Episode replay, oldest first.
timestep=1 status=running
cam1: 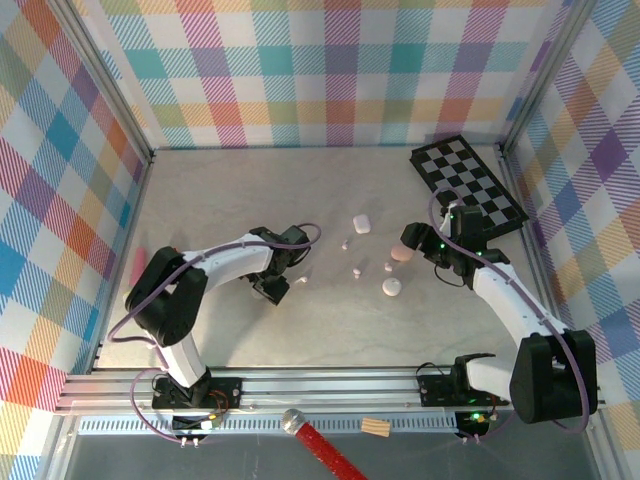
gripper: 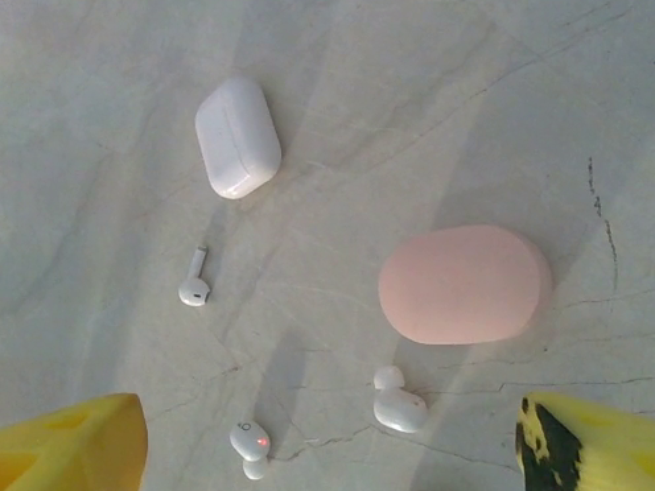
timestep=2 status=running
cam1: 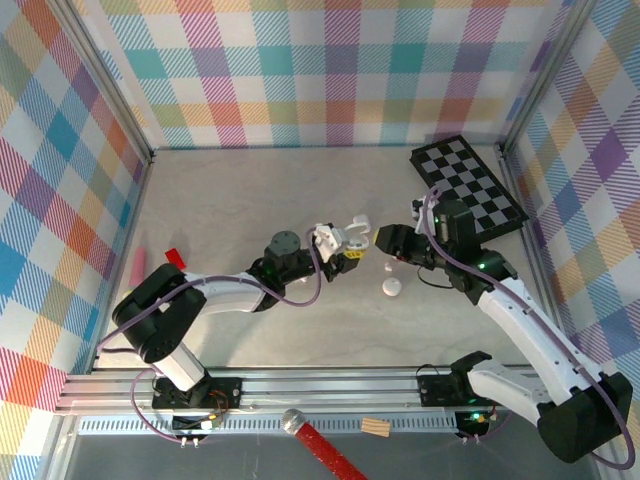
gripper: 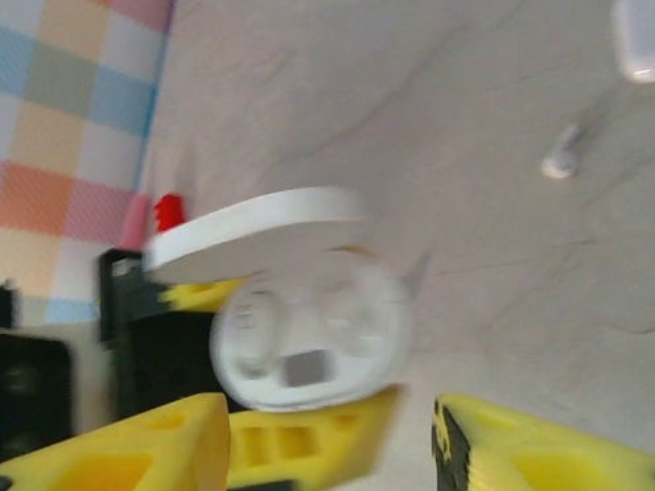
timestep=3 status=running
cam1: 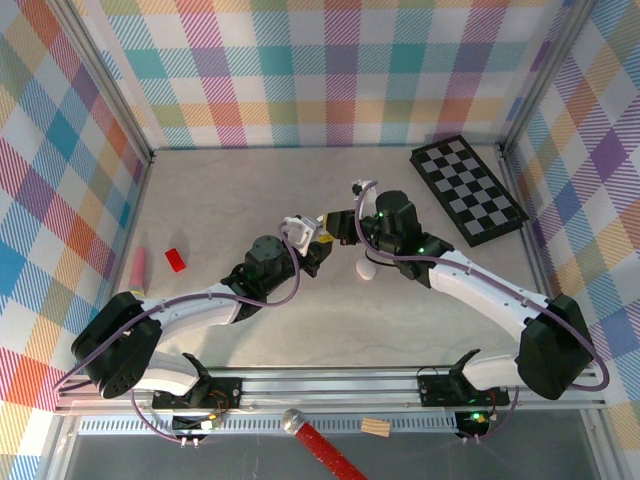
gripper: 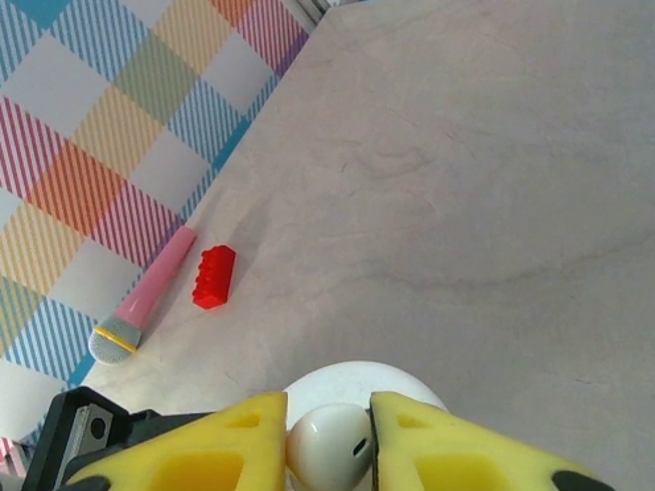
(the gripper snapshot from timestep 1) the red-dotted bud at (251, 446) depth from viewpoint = 9.8 inches
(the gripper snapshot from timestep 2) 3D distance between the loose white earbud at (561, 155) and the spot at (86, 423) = 10.7 inches
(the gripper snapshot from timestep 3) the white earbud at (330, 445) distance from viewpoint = 3.2 inches
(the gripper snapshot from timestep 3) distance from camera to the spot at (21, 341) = 24.7 inches
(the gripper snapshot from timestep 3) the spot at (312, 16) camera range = 30.7 inches
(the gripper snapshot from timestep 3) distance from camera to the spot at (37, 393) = 25.8 inches
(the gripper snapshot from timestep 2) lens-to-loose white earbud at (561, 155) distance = 11.7 inches
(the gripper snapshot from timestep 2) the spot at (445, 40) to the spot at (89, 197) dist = 22.9 inches
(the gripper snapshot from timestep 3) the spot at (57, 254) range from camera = 24.9 inches
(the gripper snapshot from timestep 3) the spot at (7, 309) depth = 24.0 inches
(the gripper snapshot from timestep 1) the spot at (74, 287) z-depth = 14.7 inches
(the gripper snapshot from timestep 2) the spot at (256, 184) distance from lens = 20.8 inches
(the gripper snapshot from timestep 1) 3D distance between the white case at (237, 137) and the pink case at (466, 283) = 5.3 inches
